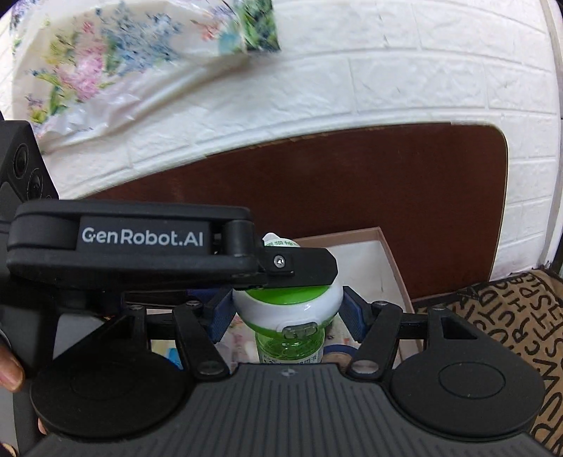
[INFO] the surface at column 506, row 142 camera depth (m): 0.226
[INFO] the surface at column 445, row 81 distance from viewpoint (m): 0.242
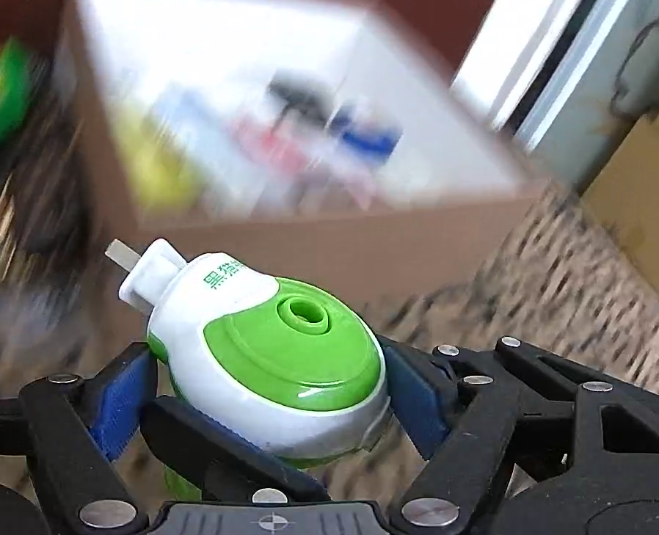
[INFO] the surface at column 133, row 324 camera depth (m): 0.276
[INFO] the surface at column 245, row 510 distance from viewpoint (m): 0.064
